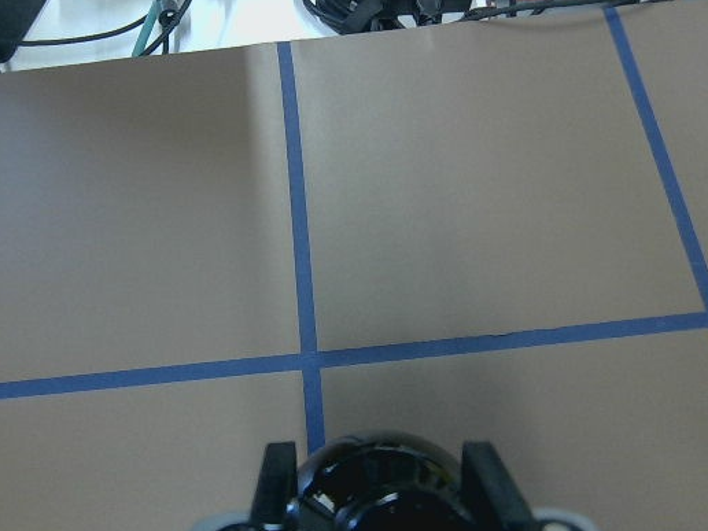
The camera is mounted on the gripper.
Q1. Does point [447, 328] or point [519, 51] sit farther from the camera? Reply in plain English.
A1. Point [519, 51] is the farther one.

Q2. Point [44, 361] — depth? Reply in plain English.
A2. I'd say 37.5 cm.

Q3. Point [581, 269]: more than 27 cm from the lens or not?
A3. yes

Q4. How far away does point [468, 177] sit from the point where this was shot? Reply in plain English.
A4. Estimated at 41.8 cm.

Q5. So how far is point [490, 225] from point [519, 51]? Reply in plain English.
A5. The distance is about 14.1 cm.

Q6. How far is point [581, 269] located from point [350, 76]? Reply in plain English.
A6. About 20.5 cm, straight-line.

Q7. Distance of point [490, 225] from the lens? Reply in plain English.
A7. Point [490, 225] sits about 40.5 cm away.

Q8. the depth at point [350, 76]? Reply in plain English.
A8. It's 45.0 cm away.

